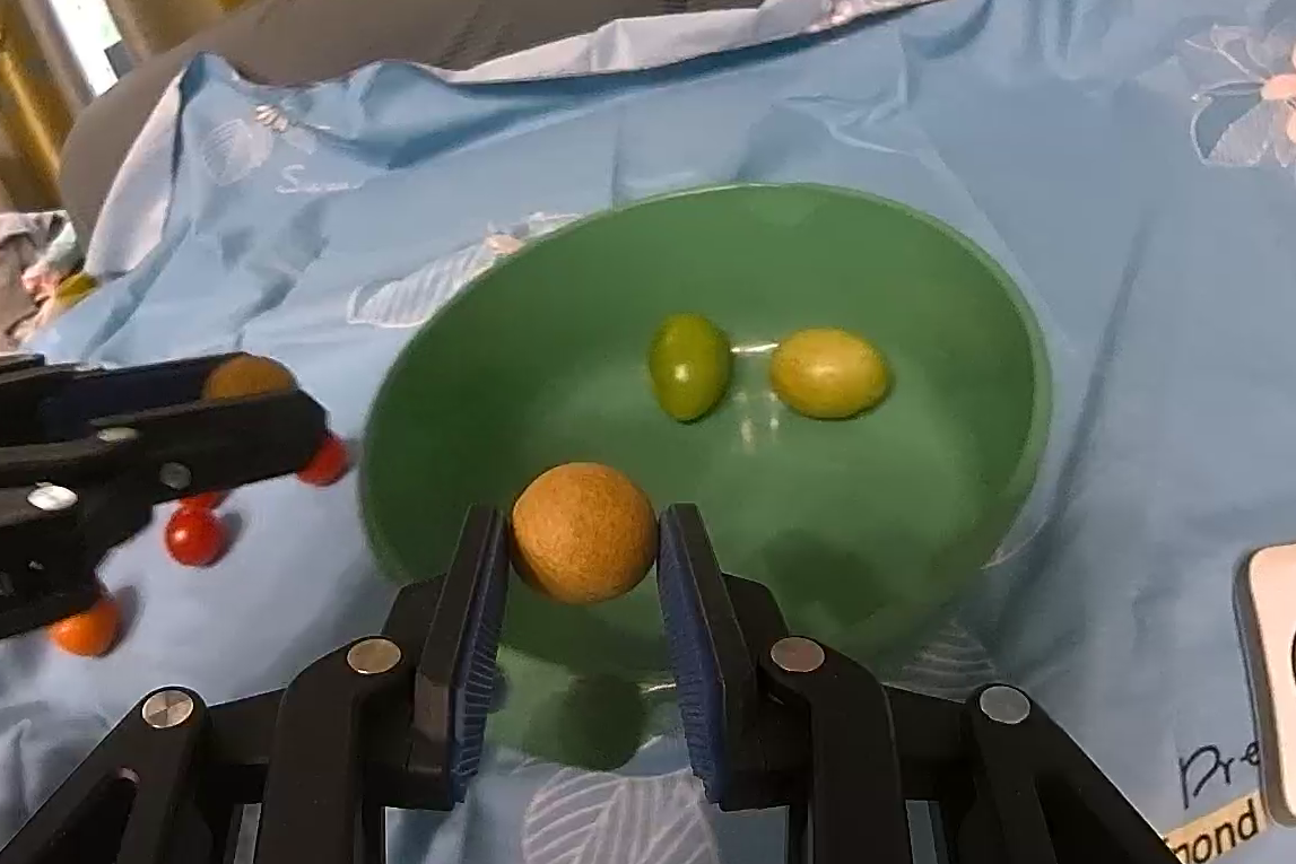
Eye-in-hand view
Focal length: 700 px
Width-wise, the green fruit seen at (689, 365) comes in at 3.4 cm.
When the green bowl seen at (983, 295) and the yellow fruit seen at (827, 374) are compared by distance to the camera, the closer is the green bowl.
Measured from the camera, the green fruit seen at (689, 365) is 27.3 cm away.
